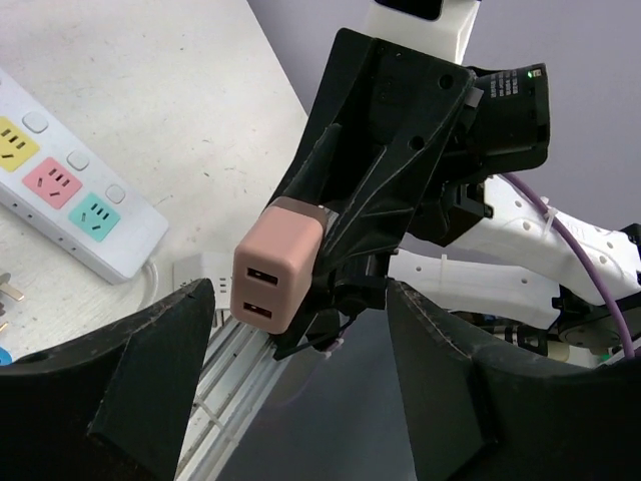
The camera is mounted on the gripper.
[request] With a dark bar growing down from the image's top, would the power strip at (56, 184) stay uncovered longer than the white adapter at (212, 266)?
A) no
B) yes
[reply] A
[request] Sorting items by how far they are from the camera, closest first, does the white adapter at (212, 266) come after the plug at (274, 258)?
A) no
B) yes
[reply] B
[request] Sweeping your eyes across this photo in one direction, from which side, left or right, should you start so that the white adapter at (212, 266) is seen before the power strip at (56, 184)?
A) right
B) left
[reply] A
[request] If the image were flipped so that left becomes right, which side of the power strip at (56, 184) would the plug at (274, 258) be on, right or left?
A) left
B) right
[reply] A
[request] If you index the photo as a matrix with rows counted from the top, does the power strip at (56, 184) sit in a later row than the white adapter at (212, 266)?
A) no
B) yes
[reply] A
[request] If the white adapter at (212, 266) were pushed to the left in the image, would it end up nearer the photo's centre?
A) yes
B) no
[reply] B
